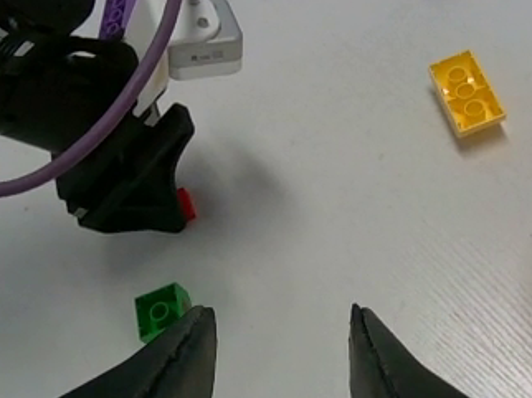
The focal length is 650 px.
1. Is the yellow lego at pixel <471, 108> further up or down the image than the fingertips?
The yellow lego at pixel <471, 108> is further up in the image.
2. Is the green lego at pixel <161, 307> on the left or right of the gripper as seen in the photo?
Left, that's it.
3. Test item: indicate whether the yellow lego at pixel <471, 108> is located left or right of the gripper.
Easy: right.
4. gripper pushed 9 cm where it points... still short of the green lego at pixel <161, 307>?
Yes
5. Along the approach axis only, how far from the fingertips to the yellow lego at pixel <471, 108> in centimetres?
Around 26.5 cm to go.
